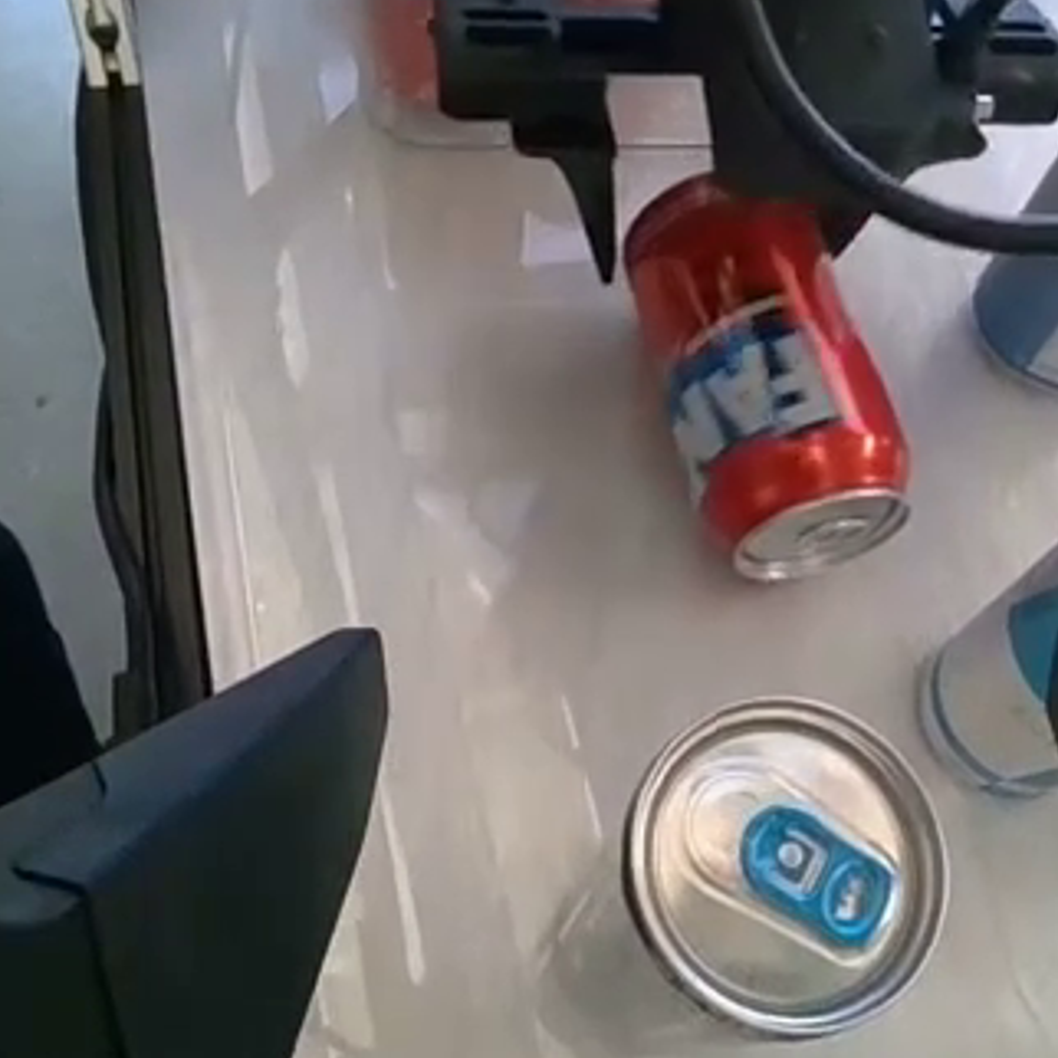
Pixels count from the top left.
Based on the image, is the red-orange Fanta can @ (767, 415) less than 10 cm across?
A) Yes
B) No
A)
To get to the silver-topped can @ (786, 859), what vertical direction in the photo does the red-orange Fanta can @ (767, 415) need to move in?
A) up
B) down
B)
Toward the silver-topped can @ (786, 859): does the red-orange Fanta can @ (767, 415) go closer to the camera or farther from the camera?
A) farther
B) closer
B)
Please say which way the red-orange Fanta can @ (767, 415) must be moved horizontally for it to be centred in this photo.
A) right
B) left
B)
